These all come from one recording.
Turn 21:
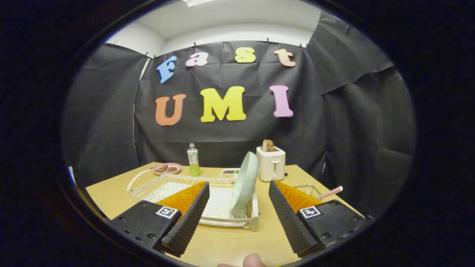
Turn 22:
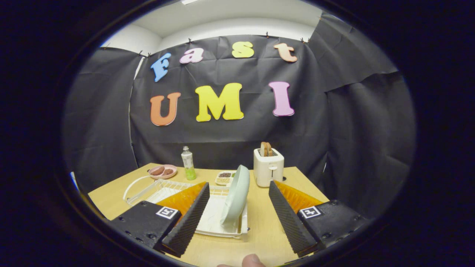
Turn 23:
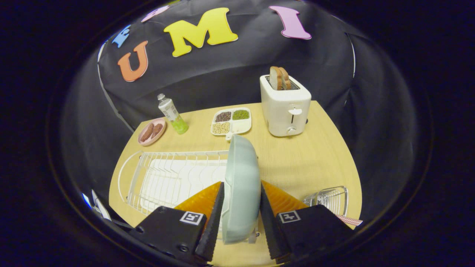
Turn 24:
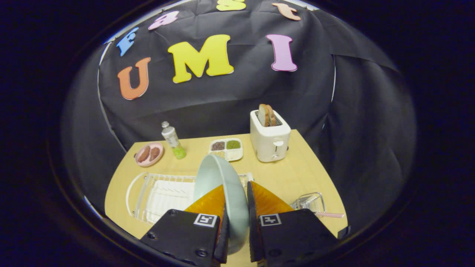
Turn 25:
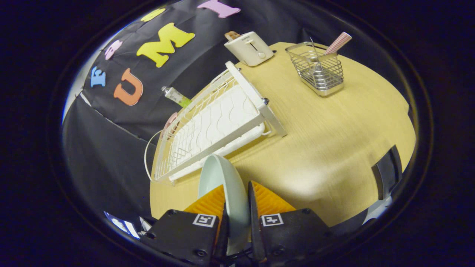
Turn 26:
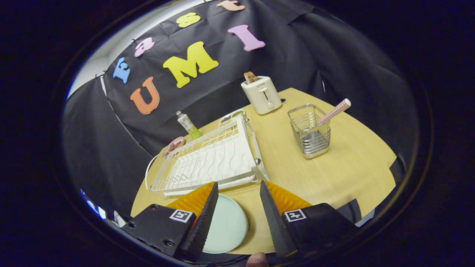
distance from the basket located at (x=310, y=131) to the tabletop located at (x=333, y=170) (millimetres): 109
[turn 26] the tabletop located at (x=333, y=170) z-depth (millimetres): 176
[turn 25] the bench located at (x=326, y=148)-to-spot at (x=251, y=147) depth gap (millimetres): 83
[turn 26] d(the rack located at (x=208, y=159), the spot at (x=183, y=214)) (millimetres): 337
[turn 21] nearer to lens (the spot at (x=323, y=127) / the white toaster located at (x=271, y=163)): white toaster located at (x=271, y=163)
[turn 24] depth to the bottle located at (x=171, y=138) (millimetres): 439
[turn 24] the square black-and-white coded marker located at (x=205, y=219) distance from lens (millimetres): 58
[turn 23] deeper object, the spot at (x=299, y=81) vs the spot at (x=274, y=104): spot at (x=299, y=81)
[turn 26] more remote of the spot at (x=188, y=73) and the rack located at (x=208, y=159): spot at (x=188, y=73)
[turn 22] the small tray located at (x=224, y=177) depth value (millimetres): 590
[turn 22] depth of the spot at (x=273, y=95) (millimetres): 796
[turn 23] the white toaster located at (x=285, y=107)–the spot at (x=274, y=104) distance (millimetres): 34
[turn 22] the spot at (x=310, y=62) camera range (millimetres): 739
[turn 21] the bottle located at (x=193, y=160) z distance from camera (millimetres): 590
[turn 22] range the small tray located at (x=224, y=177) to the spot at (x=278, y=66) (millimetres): 999
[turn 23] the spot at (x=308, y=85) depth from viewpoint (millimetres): 536
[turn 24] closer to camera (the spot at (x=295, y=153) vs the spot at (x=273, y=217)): spot at (x=273, y=217)
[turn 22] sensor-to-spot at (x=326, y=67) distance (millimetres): 624
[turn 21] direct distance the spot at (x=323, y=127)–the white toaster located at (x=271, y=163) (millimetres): 690
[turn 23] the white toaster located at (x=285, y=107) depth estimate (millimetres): 294
